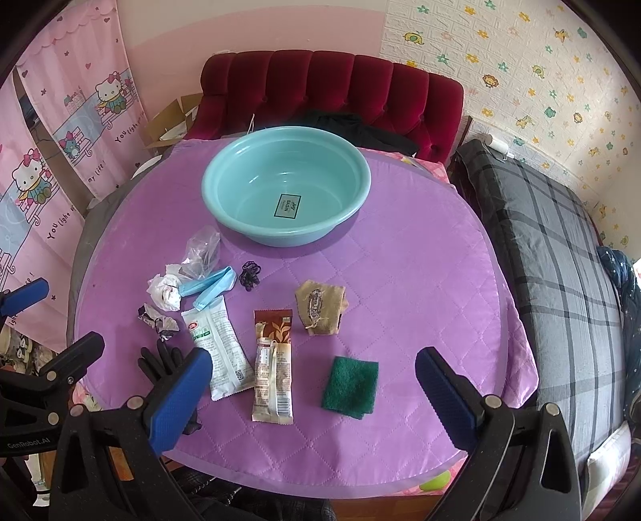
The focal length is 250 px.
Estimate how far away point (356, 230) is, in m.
0.424
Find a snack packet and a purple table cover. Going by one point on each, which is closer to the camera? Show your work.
Snack packet: at (272, 388), depth ~ 29.6 cm
Purple table cover: at (415, 261), depth ~ 39.4 cm
Comparison: 29.6 < 39.4
Closer to the camera: snack packet
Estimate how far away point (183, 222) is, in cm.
42.0
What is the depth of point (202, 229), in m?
0.331
